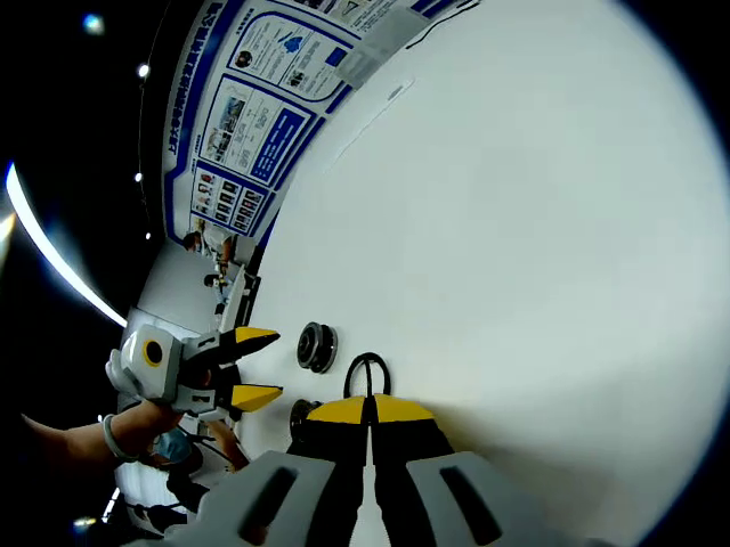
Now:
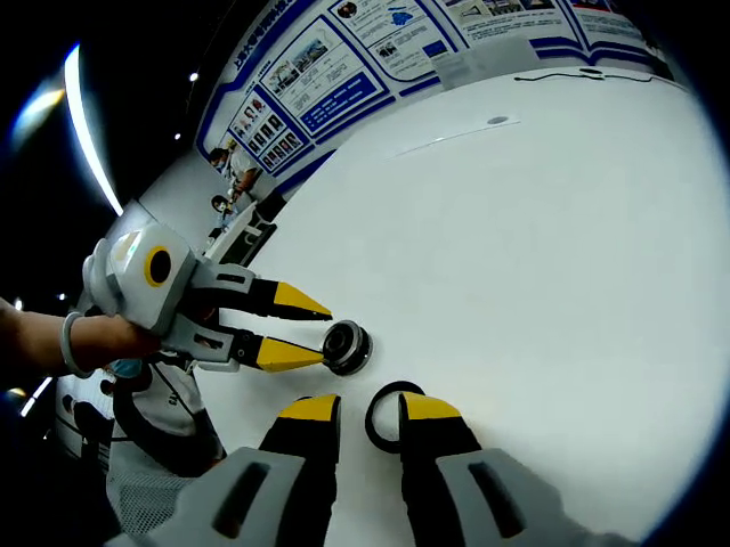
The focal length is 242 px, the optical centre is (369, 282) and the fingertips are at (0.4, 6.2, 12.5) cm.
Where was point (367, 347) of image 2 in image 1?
[330, 338]
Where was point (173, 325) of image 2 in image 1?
[177, 393]
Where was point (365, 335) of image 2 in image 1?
[326, 328]
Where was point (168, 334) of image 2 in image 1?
[175, 400]
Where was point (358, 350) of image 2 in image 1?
[322, 344]
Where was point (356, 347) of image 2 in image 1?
[318, 341]
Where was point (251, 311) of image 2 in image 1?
[229, 360]
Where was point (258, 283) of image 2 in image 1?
[224, 336]
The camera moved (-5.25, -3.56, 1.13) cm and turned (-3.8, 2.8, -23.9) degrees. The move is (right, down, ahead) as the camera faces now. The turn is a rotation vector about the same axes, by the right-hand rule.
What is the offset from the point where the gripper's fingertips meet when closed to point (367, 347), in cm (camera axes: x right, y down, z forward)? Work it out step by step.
Same point in image 1: (330, 338)
Lens distortion: small
Corrected for the turn = (330, 338) rotated by (3.8, -2.8, 23.9) degrees = (302, 299)
Disparity in x = 302 - 367 = -65 px
Pixels from centre = 302 - 369 = -67 px
Depth = (focal length · move right - pixels from centre · move ahead) / disparity = (242 · (-5.25) - (-67) · 1.13) / (-65) = (-1270.5 - (-75.71)) / (-65) = -1194.79 / (-65) = 18.4 cm
Right of the camera ≈ -0.2 cm
Down from the camera ≈ 5.1 cm
From the fingertips = (right, down, depth) - fingertips = (-0.2, 5.1, 18.4) - (0.4, 6.2, 12.5) = (-0.6, -1.1, 5.9) cm
Between the fingers? no
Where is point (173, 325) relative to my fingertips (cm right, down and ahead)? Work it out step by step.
Same point in image 1: (177, 393)
Lens distortion: too large to triangulate
Depth ≈ 14.1 cm
Right of the camera ≈ -15.3 cm
Down from the camera ≈ 3.4 cm
From the fingertips = (right, down, depth) - fingertips = (-15.3, 3.4, 14.1) - (0.4, 6.2, 12.5) = (-15.7, -2.8, 1.6) cm
Between the fingers? no
